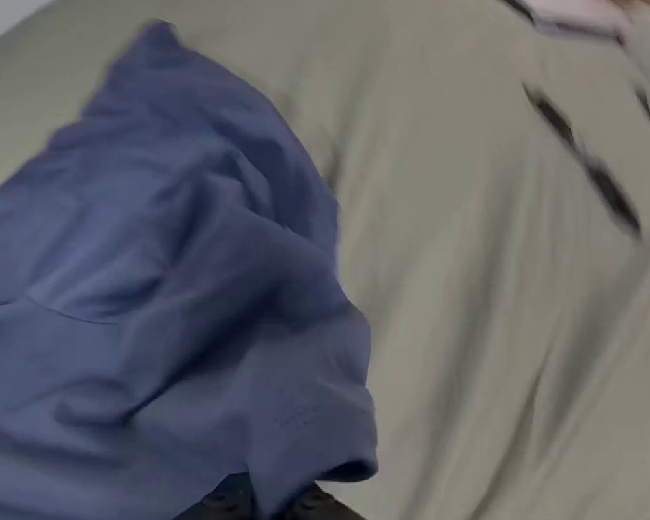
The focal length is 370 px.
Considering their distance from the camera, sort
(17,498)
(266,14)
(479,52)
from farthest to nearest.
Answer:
(266,14) → (479,52) → (17,498)

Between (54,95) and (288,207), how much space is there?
359mm

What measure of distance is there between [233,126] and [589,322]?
0.247m

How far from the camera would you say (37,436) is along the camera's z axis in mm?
163

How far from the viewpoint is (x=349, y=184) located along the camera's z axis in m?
0.225

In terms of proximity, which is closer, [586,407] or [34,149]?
[586,407]

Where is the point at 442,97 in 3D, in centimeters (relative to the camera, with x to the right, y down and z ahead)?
(9.0, -12.2, 25.7)

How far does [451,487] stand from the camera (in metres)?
0.148

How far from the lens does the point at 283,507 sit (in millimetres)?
83

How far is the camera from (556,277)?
18.9cm

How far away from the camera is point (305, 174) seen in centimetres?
21.9

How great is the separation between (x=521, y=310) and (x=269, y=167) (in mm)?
165

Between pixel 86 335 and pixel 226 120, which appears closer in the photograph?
pixel 86 335

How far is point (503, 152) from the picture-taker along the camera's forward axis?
9.07 inches

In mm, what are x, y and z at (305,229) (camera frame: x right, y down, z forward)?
(-11, -17, 205)

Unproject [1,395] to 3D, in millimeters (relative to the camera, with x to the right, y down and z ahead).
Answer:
(-220, 85, 174)

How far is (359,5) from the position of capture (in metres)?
0.333

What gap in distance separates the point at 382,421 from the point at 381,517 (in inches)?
1.86

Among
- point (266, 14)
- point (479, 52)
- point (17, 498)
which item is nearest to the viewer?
point (17, 498)

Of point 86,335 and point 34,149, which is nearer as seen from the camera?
point 86,335

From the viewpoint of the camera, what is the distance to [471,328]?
18.0 cm

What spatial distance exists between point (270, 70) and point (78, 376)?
273 mm

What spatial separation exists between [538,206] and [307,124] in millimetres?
160
